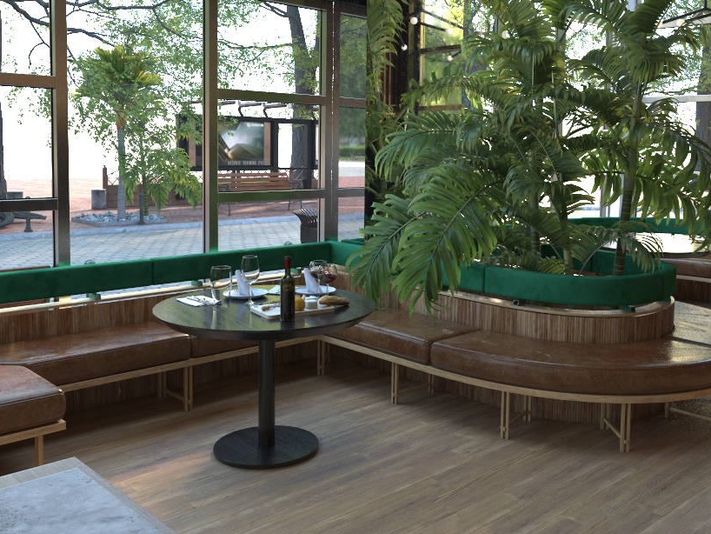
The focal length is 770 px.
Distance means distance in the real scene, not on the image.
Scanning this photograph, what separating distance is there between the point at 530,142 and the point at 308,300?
2.08m

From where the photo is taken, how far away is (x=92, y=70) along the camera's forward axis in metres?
4.69

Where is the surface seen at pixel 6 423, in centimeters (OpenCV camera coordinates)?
(-145, 65, 347)

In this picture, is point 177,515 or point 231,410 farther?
point 231,410

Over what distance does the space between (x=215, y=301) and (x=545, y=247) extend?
2.82m

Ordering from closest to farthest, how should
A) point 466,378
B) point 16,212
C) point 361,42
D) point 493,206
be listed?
point 466,378 → point 16,212 → point 493,206 → point 361,42

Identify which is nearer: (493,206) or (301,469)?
(301,469)

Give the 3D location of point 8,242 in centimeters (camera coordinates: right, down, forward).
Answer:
(-194, -15, 454)

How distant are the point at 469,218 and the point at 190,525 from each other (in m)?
2.40

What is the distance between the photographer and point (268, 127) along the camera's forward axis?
5529 millimetres

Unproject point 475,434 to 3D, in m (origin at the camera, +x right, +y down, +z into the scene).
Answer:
(0.66, 0.91, 4.27)

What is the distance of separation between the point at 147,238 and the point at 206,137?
76 centimetres

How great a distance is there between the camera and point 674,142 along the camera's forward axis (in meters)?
4.38

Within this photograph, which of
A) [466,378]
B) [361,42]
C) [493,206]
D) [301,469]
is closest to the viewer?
[301,469]

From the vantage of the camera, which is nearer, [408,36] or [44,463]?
[44,463]

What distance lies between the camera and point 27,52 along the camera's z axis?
14.6ft

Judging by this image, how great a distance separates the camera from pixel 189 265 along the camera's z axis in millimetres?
5052

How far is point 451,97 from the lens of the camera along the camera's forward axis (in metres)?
6.07

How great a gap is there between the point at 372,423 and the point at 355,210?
1802mm

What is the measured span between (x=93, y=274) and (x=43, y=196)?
0.53m

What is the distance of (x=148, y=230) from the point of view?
506 cm

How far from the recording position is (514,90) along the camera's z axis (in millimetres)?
5117

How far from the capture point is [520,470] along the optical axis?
3803 mm
